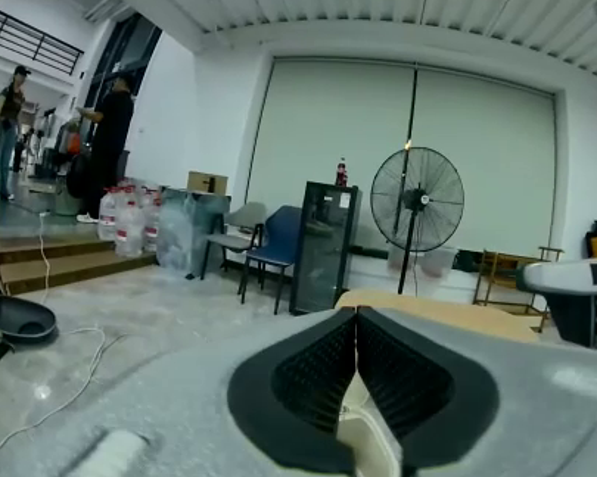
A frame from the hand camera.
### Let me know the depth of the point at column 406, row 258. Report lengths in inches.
Looks like 62.8 inches.

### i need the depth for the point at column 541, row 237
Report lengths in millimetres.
1496 millimetres.

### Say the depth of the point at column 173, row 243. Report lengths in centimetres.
Estimated at 216.8 centimetres.

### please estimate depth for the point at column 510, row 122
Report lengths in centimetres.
Estimated at 145.6 centimetres.

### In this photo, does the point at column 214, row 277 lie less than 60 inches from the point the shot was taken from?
no

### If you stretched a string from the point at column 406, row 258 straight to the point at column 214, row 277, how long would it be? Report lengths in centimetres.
Close to 181.4 centimetres.

